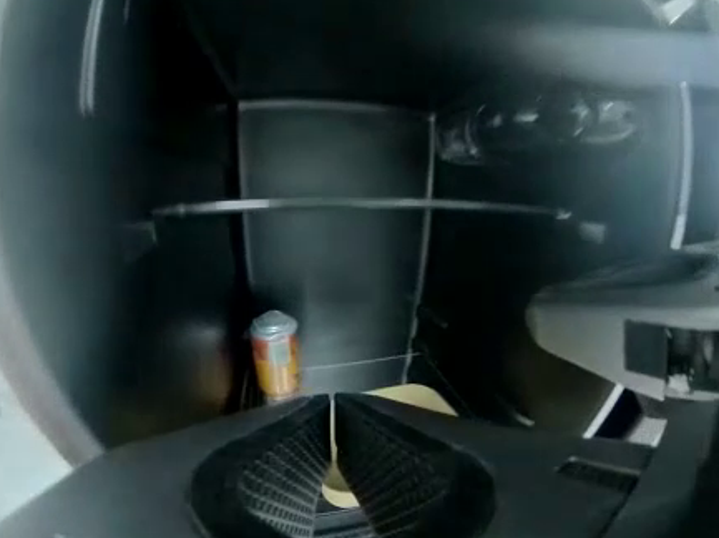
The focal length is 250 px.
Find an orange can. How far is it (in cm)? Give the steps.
Pixel: (274, 352)
Edges: (252, 359), (298, 352)
Span in the image = √((298 - 252)² + (359 - 352)²) = 47 px
Real span ≈ 6.0 cm
Distance = focal length · real span / span in the image = 250 · 6.0 / 47 = 31.9 cm
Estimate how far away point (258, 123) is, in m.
0.30
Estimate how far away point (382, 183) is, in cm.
34.4
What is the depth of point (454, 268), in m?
0.34
